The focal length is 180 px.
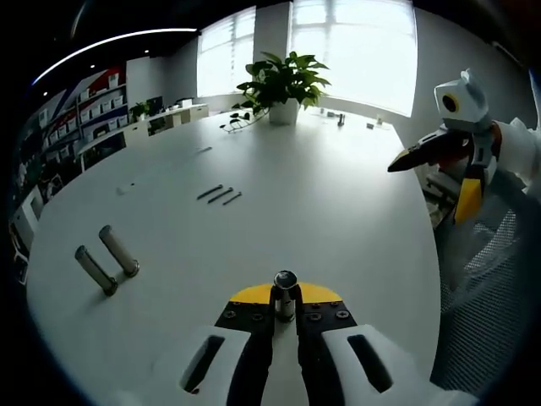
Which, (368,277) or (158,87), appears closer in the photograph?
(368,277)

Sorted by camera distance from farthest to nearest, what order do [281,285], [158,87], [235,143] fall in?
[158,87]
[235,143]
[281,285]

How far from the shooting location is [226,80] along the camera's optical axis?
2741 mm

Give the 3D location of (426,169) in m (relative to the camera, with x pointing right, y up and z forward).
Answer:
(1.853, 0.472, 1.702)

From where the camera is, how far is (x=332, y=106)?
2044 millimetres

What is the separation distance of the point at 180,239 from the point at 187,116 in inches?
129.72

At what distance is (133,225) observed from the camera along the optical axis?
21.1 cm

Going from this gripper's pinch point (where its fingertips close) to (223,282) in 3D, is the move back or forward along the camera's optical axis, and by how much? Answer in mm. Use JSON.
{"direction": "forward", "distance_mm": 46}

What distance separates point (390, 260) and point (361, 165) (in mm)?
298

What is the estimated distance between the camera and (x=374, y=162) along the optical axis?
17.42 inches

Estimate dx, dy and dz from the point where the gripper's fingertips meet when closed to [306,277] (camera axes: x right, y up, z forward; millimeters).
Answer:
(22, -14, 56)

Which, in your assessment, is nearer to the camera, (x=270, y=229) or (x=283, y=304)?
(x=283, y=304)

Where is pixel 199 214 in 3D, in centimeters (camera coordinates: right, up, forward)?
(-12.1, -1.2, 24.2)

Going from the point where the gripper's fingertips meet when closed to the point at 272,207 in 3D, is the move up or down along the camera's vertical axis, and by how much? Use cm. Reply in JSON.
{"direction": "up", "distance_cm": 5.7}

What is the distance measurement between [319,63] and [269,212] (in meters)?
0.71

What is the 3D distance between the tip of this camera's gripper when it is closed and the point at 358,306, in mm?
85

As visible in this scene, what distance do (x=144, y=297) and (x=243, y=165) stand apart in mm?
318

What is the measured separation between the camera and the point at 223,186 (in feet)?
1.01

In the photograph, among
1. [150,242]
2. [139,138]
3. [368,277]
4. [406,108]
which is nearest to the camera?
[368,277]

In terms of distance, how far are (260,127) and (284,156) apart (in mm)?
360

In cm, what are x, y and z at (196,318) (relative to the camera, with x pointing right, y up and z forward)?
(-7.8, -10.2, 12.6)

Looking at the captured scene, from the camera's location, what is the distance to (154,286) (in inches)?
5.63

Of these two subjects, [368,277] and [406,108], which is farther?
[406,108]

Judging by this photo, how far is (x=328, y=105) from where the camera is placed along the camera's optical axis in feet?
6.78

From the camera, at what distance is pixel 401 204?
285 millimetres

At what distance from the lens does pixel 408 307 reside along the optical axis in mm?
132

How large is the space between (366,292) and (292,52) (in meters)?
0.89
